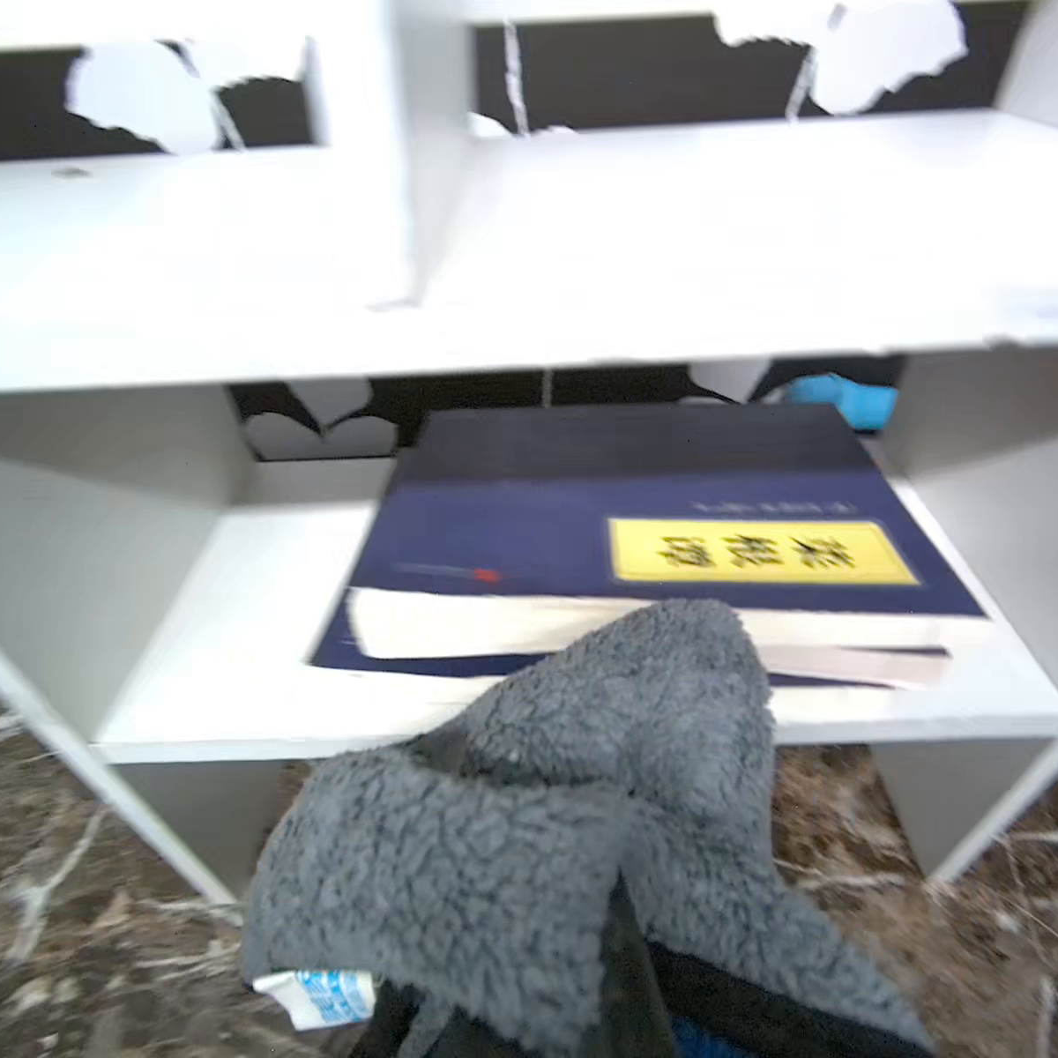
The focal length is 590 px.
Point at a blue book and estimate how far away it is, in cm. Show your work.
Location: (550, 516)
Opposite edges: (369, 533), (919, 527)
Span in pixels = √((919 − 369)² + (533 − 527)²) = 550 px
Actual span ≈ 18.7 cm
Depth = focal length × actual span ÷ span in pixels = 590 × 18.7 ÷ 550 = 20.1 cm
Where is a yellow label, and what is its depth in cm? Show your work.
Location: (738, 553)
Opposite edges: (611, 549), (897, 553)
Span in pixels = √((897 − 611)² + (553 − 549)²) = 286 px
Actual span ≈ 9.3 cm
Depth = focal length × actual span ÷ span in pixels = 590 × 9.3 ÷ 286 = 19.2 cm
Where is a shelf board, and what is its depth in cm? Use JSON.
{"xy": [227, 696], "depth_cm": 20.0}
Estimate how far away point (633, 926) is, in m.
0.07
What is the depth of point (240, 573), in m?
0.24
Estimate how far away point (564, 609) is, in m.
0.18
